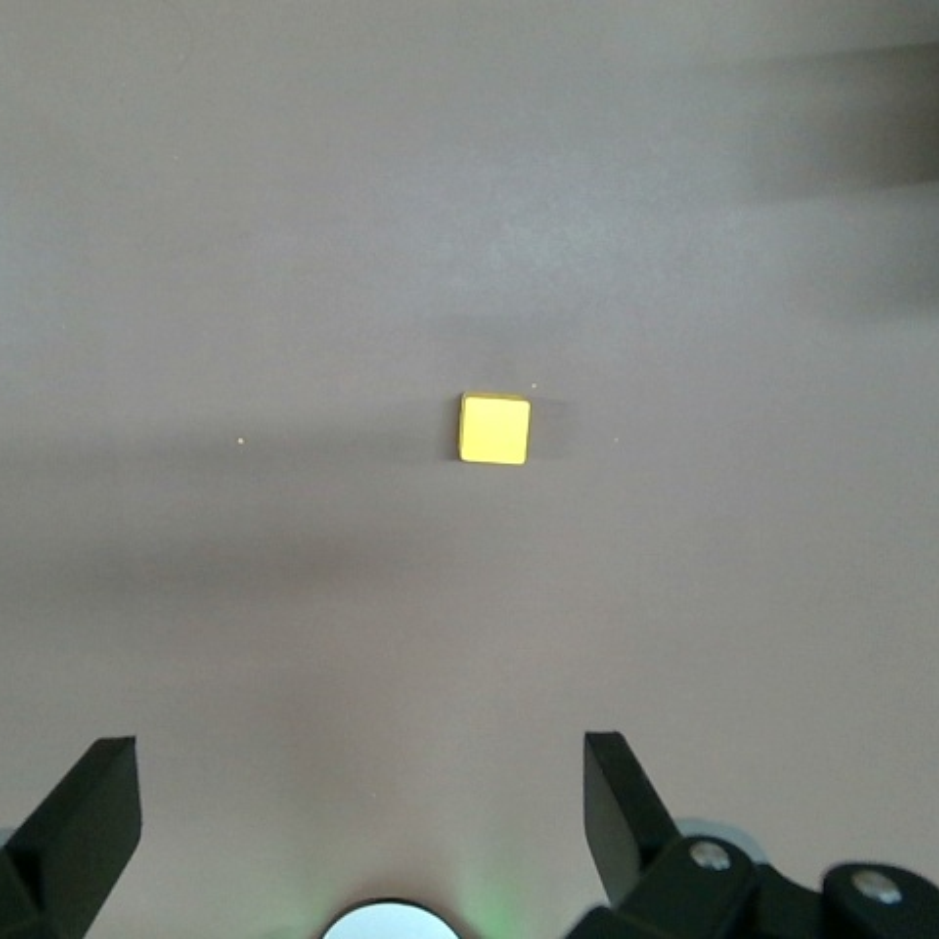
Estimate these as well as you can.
Judging by eye, the block is 58.8 centimetres from the camera.
Relative to my fingers, the block is on my right.
